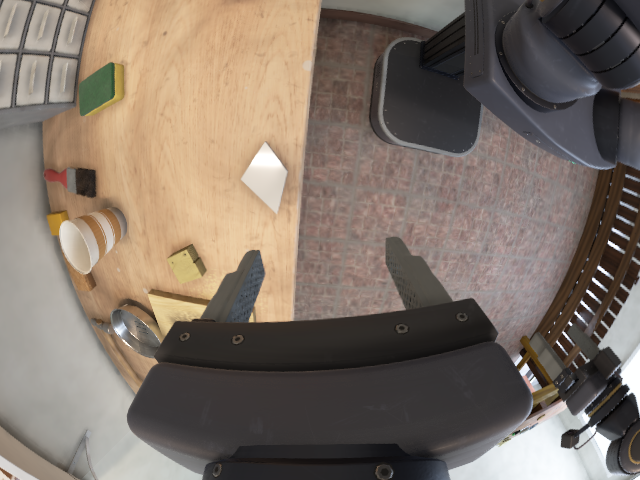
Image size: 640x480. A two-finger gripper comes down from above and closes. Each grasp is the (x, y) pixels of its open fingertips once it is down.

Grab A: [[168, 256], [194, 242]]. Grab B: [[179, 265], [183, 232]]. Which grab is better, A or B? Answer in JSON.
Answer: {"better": "A", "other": "finger_hits_object"}

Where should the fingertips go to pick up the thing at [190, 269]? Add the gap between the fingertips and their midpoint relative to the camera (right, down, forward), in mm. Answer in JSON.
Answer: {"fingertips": [[176, 242], [194, 282]], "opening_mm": 78, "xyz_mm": [-224, 38, 363]}

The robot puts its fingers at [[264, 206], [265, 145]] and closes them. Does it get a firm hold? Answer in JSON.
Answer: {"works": false, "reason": "slips"}

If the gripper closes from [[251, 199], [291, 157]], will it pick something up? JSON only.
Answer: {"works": true}

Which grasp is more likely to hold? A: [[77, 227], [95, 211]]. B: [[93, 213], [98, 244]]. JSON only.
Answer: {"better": "A", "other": "finger_hits_object"}

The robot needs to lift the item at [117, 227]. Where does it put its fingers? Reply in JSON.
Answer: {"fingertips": [[82, 211], [104, 262]]}

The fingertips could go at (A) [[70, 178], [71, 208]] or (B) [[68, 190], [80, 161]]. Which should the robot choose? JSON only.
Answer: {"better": "B", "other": "finger_hits_object"}

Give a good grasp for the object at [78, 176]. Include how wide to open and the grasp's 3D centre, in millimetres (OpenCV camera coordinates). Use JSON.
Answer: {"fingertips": [[82, 162], [83, 197]], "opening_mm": 70, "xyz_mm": [-455, -114, 298]}

